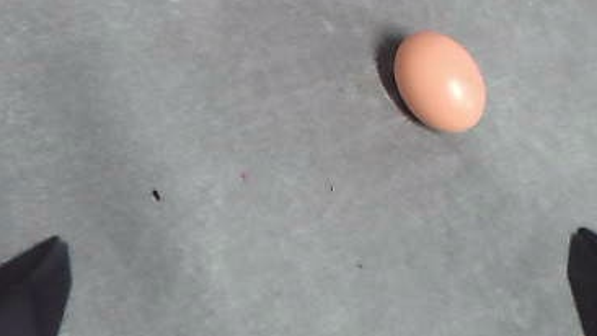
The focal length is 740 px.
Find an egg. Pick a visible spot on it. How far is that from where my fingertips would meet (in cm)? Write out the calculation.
Where the fingertips would meet: at (328, 252), depth ≈ 12.3 cm
Egg: at (442, 88), depth ≈ 39.3 cm
Ahead = object depth - fingertip depth = 39.3 - 12.3 = 27.0 cm
Right of the fingertips ≈ 6.3 cm
Down from the fingertips ≈ -2.2 cm
Straight-line distance = √(ahead² + right² + down²) = √(27.0² + 6.3² + (-2.2)²) = 27.8 cm
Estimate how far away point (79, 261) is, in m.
0.304
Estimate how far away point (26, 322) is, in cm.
10.8
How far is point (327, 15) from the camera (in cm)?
42.1
